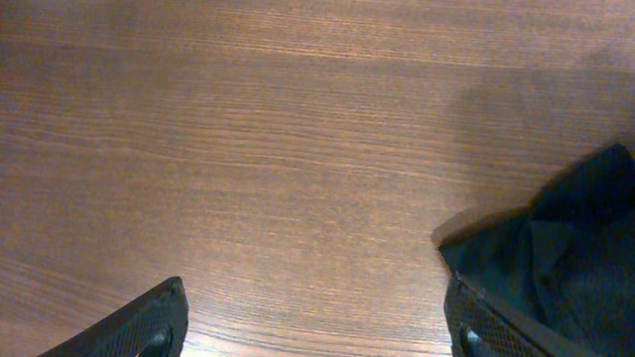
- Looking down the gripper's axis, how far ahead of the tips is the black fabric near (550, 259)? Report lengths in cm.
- 14.0 centimetres.
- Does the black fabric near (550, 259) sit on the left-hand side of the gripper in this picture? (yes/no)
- No.
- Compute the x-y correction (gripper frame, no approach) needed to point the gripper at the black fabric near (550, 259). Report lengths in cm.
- 19.5 centimetres right, 10.5 centimetres down.
